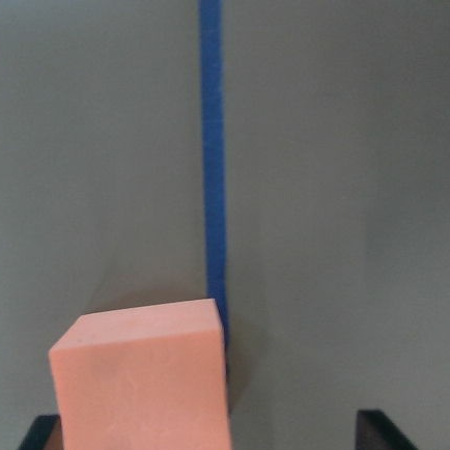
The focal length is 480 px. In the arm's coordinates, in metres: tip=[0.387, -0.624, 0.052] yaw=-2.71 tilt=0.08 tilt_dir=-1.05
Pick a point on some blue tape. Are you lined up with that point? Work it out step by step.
Blue tape: at (217, 166)
Going straight down, the gripper lands at: (205, 419)
Error right in the image: about 0.010 m
Error up in the image: about 0.094 m
Image right, in the arm's axes = (cos(yaw), sin(yaw)) = (cos(-2.71), sin(-2.71)) = (-0.908, -0.418)
Image up, in the arm's axes = (-sin(yaw), cos(yaw)) = (0.418, -0.908)
Move = error right * image right + error up * image up = 0.010 * (-0.908, -0.418) + 0.094 * (0.418, -0.908) = (0.030, -0.090) m
Goal = tip + move = (0.387, -0.624) + (0.030, -0.090) = (0.417, -0.714) m
Length of the move = sqrt(0.030^2 + (-0.090)^2) = 0.095 m
Lined up (within 0.02 m)? 0.095 >= 0.02, so no
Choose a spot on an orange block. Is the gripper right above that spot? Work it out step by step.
Orange block: at (139, 372)
Going straight down, the gripper lands at: (205, 419)
Error right in the image: about -0.022 m
Error up in the image: about 0.017 m
Image right, in the arm's axes = (cos(yaw), sin(yaw)) = (cos(-2.71), sin(-2.71)) = (-0.908, -0.418)
Image up, in the arm's axes = (-sin(yaw), cos(yaw)) = (0.418, -0.908)
Move = error right * image right + error up * image up = -0.022 * (-0.908, -0.418) + 0.017 * (0.418, -0.908) = (0.027, -0.006) m
Goal = tip + move = (0.387, -0.624) + (0.027, -0.006) = (0.414, -0.630) m
Length of the move = sqrt(0.027^2 + (-0.006)^2) = 0.028 m
Lined up (within 0.02 m)? 0.028 >= 0.02, so no
